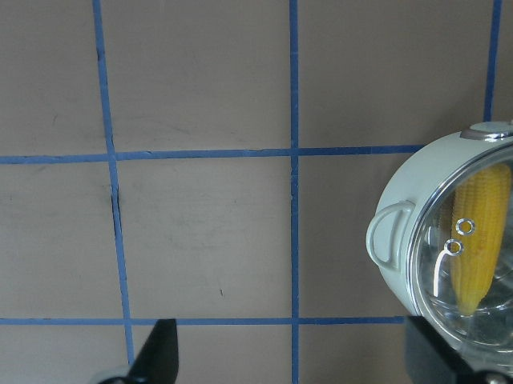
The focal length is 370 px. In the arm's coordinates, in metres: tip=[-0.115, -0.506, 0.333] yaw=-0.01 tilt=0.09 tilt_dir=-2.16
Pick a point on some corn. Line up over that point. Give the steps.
Corn: at (479, 239)
Spot straight below the gripper: (279, 192)
Error right in the image ≈ 0.213 m
Error up in the image ≈ -0.036 m
Image right, in the arm's axes = (cos(yaw), sin(yaw)) = (cos(-0.01), sin(-0.01)) = (1.000, -0.010)
Image up, in the arm's axes = (-sin(yaw), cos(yaw)) = (0.010, 1.000)
Move = error right × image right + error up × image up = 0.213 × (1.000, -0.010) + (-0.036) × (0.010, 1.000) = (0.213, -0.038) m
Target = tip + move = (-0.115, -0.506) + (0.213, -0.038) = (0.098, -0.544) m
Length of the move = √(0.213² + (-0.038)²) = 0.216 m
Lined up to begin with (within 0.02 m)? 0.216 ≥ 0.02, so no
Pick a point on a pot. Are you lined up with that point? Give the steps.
Pot: at (401, 209)
Spot straight below the gripper: (279, 192)
Error right in the image ≈ 0.119 m
Error up in the image ≈ 0.003 m
Image right, in the arm's axes = (cos(yaw), sin(yaw)) = (cos(-0.01), sin(-0.01)) = (1.000, -0.010)
Image up, in the arm's axes = (-sin(yaw), cos(yaw)) = (0.010, 1.000)
Move = error right × image right + error up × image up = 0.119 × (1.000, -0.010) + 0.003 × (0.010, 1.000) = (0.119, 0.002) m
Target = tip + move = (-0.115, -0.506) + (0.119, 0.002) = (0.004, -0.504) m
Length of the move = √(0.119² + 0.002²) = 0.119 m
Lined up (within 0.02 m)? 0.119 ≥ 0.02, so no
